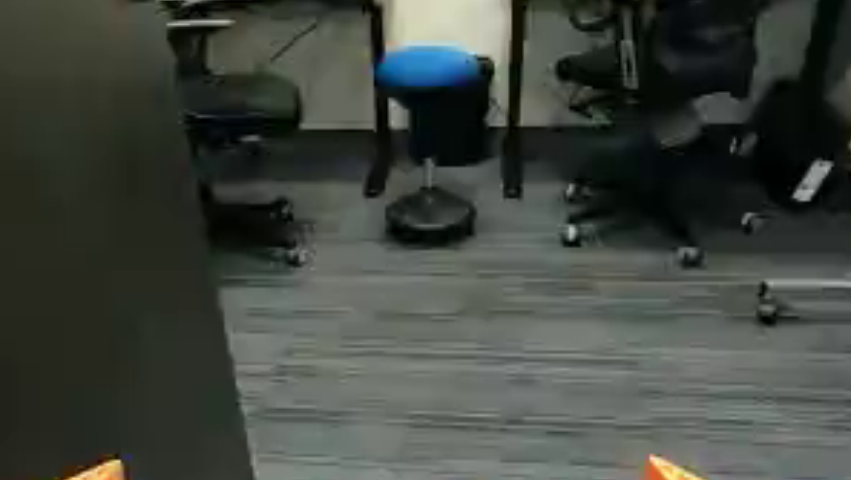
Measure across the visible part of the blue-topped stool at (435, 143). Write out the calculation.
Actual size ≈ 60.6 cm
Edge pixels: (435, 47), (435, 242)
Size in the image = 242 − 47 = 195 px
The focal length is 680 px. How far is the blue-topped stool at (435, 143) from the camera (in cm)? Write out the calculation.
Depth = focal length × actual size / size in the image = 680 × 60.6 / 195 = 211.3 cm
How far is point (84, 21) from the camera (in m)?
0.523
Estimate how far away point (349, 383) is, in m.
1.676
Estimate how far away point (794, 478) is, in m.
1.323
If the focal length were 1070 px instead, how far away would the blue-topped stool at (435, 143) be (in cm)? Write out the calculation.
Depth = focal length × actual size / size in the image = 1070 × 60.6 / 195 = 332.5 cm
